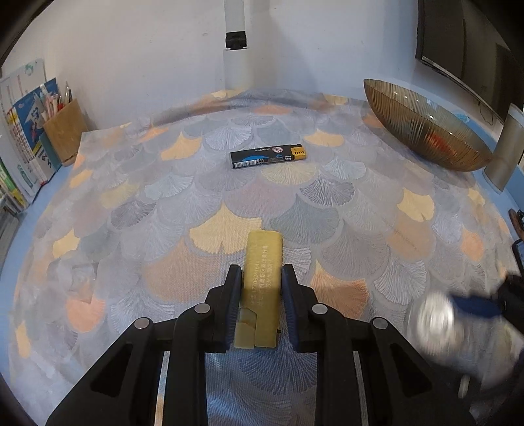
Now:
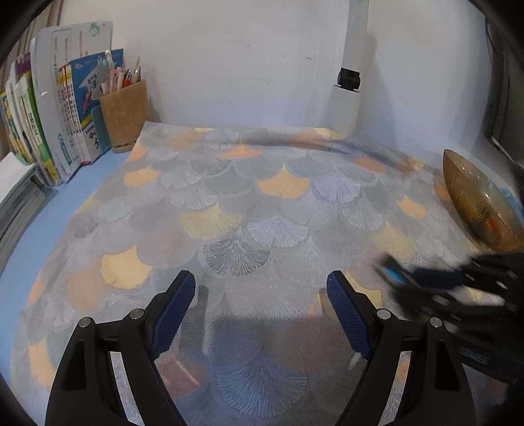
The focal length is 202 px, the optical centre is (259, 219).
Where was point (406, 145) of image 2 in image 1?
[329, 87]
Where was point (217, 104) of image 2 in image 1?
[137, 99]
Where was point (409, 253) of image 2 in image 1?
[309, 179]
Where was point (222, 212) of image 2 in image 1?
[128, 184]
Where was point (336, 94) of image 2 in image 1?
[227, 57]
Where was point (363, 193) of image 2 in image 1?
[255, 135]
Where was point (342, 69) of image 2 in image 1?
[227, 33]
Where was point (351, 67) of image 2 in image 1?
[235, 28]
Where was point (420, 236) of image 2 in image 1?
[330, 161]
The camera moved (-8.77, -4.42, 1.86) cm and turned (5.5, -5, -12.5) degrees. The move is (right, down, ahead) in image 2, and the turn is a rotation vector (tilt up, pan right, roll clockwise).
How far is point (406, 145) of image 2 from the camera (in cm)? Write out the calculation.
Same point in image 1: (329, 87)
Lens distortion: too large to triangulate
Depth by eye ≈ 33.0 cm
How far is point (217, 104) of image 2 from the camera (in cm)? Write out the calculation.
Same point in image 1: (137, 99)
Lens distortion: too large to triangulate
Depth by eye ≈ 32.8 cm
